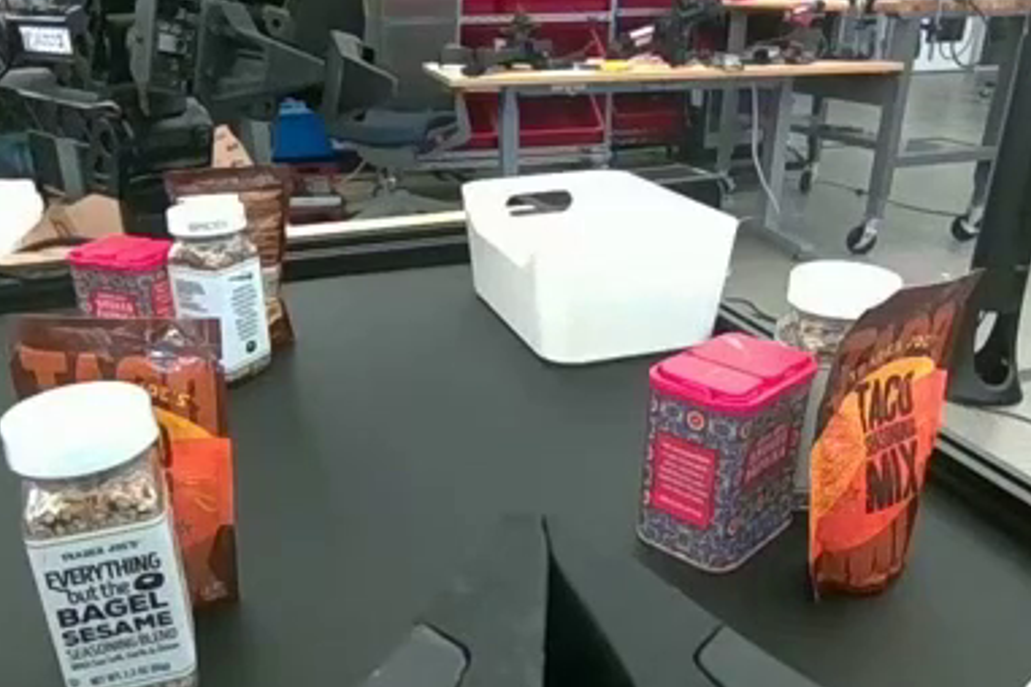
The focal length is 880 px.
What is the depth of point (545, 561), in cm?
8.9
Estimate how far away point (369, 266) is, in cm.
75.2
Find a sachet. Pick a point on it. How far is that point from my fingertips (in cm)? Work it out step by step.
Where the fingertips would meet: pixel (544, 546), depth ~ 10.9 cm
Sachet: pixel (891, 436), depth ~ 33.5 cm
Forward = object depth - fingertip depth = 33.5 - 10.9 = 22.6 cm
Right of the fingertips ~ 15.5 cm
Down from the fingertips ~ -0.3 cm
Straight-line distance = sqrt(forward**2 + right**2 + down**2) = sqrt(22.6**2 + 15.5**2 + (-0.3)**2) = 27.4 cm
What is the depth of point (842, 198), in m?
4.243
